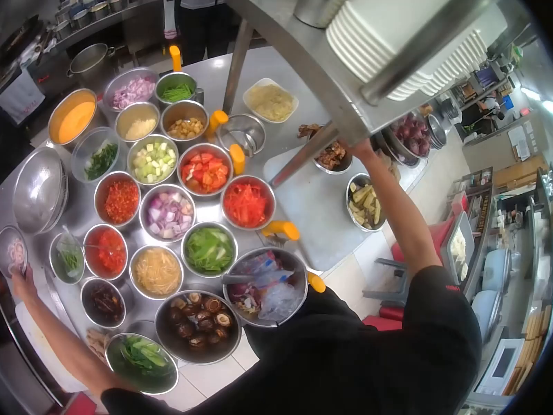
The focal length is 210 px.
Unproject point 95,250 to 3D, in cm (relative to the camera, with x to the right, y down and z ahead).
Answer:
(-43.9, 11.2, 37.1)

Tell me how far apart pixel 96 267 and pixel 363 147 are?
686 mm

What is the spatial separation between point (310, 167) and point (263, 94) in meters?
0.256

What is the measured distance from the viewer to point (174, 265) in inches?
15.82

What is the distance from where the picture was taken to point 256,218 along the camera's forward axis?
51.1cm

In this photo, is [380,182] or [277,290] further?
[277,290]

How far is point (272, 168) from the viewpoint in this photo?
0.558 meters

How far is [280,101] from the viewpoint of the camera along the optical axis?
0.562m

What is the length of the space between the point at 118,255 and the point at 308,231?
49.9cm

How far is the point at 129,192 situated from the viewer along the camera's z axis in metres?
0.427

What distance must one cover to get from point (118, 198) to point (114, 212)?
0.120 ft

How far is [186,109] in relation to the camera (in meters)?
0.521

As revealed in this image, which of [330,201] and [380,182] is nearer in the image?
[380,182]

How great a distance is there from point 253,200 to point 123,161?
13.80 inches

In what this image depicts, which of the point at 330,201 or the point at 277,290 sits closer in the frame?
the point at 277,290

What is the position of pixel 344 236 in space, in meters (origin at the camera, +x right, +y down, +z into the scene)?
(0.202, 0.086, 0.599)

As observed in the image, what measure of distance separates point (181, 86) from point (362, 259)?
1.689 m

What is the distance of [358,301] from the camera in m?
1.591

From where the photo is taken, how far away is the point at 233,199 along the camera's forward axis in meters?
0.504

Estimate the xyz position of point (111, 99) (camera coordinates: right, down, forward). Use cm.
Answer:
(-47.4, -31.2, 41.5)

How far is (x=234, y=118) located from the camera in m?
0.468
